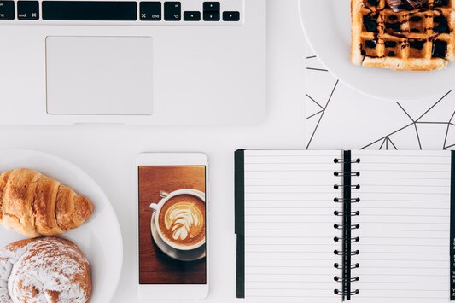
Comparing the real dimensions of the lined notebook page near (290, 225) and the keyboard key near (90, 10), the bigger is the lined notebook page.
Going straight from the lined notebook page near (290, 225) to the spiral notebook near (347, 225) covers 6 centimetres.
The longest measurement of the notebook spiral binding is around 15 centimetres.
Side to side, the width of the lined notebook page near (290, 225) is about 9 centimetres.
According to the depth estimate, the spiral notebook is 72 centimetres from the camera.
